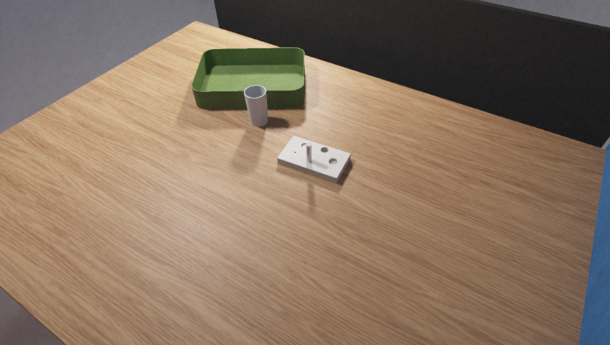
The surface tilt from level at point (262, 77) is 0°.
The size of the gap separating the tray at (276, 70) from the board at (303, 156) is 12.8 cm.
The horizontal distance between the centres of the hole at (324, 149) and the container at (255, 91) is 21.1 cm.
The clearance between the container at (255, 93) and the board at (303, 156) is 9.7 cm.
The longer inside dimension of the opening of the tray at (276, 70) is 29.7 cm.
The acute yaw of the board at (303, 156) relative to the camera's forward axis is 63°.
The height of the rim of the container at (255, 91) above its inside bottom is 8.5 cm.
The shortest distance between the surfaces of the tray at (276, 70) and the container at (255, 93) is 2.5 cm.
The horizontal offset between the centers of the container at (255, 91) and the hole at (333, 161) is 24.9 cm.
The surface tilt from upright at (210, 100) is 0°.
